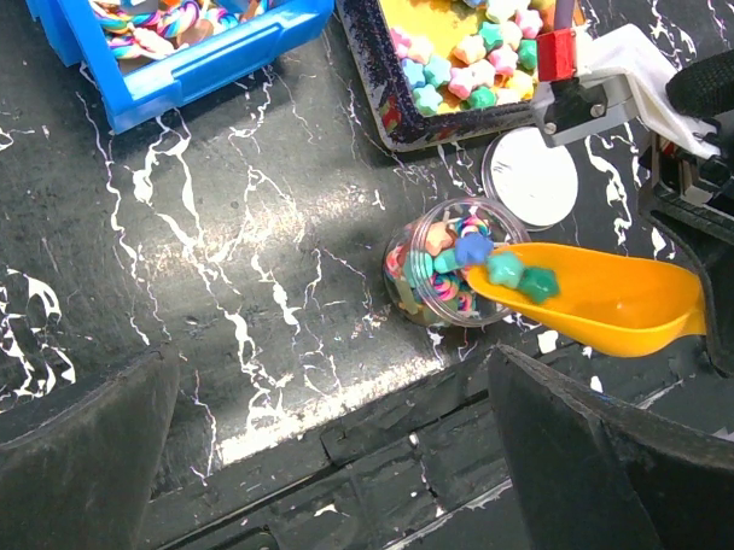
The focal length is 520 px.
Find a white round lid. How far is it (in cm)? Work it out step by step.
Pixel: (531, 181)
Endpoints: (493, 144), (571, 208)
Apparent size = √((571 − 493)² + (208 − 144)²) = 101 px
Actual size ≈ 8.4 cm
Distance from the camera = focal length × actual size / apparent size = 520 × 8.4 / 101 = 43.2 cm
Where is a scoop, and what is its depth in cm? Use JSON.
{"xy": [628, 306], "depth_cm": 29.8}
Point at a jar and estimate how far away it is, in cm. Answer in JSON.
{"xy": [436, 298], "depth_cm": 32.9}
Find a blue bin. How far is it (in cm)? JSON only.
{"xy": [184, 77], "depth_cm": 29.3}
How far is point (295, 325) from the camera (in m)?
0.348
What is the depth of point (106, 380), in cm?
11.1
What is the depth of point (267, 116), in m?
0.359
